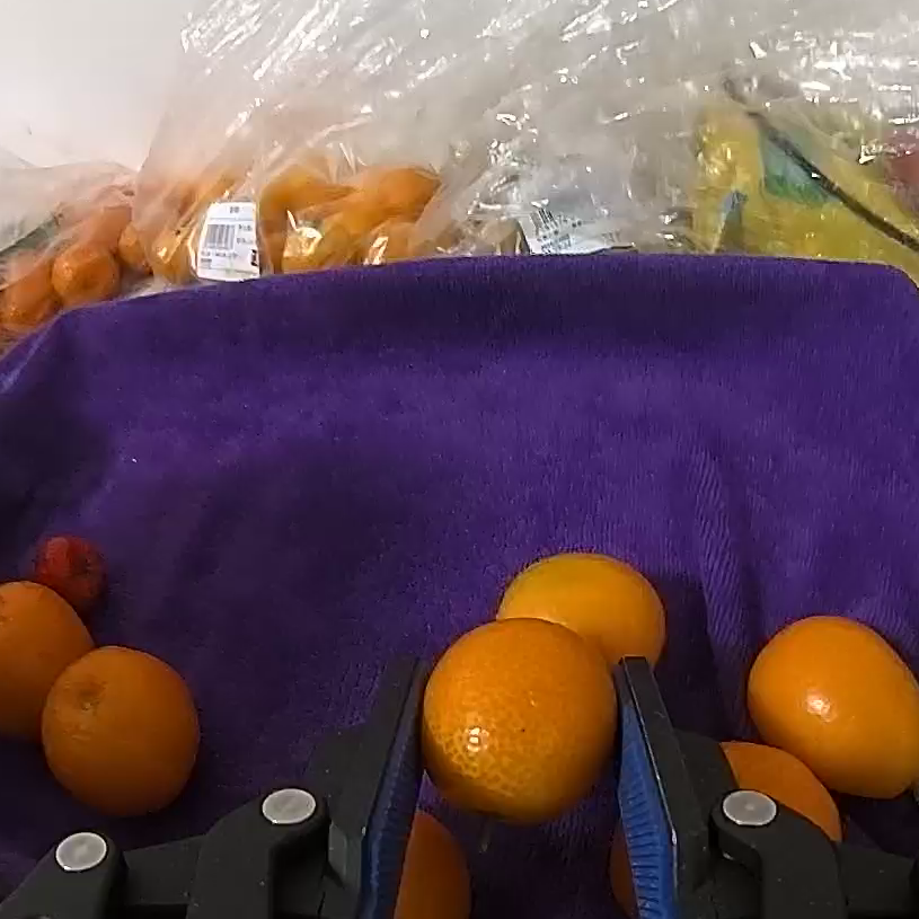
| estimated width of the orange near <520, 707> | 29mm |
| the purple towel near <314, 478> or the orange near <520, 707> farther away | the purple towel |
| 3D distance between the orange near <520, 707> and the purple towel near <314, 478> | 133mm |
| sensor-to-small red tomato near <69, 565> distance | 175mm |
